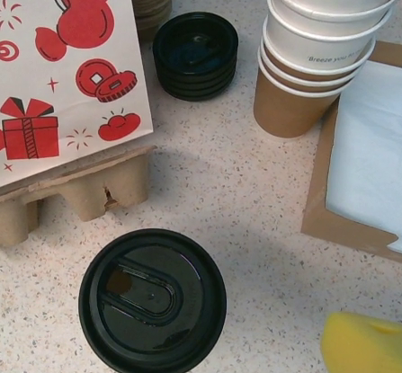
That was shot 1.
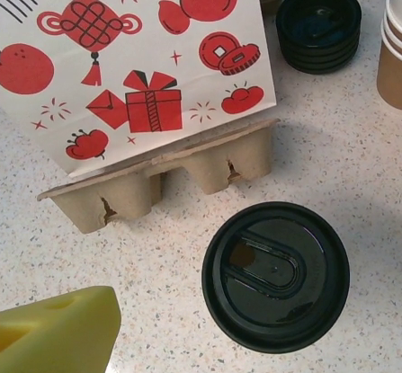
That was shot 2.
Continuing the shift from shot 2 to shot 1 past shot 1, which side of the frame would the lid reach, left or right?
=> left
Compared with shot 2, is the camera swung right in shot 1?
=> yes
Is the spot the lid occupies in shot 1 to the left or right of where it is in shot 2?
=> left
